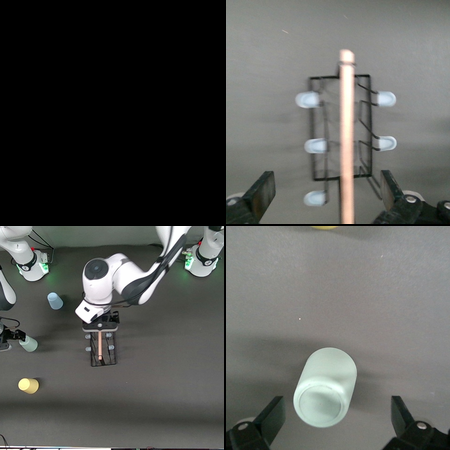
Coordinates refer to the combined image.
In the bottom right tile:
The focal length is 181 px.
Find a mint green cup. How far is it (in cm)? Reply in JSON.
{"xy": [326, 386], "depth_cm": 16.2}
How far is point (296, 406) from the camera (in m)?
0.166
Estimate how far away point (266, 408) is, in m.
0.127
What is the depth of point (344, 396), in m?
0.164
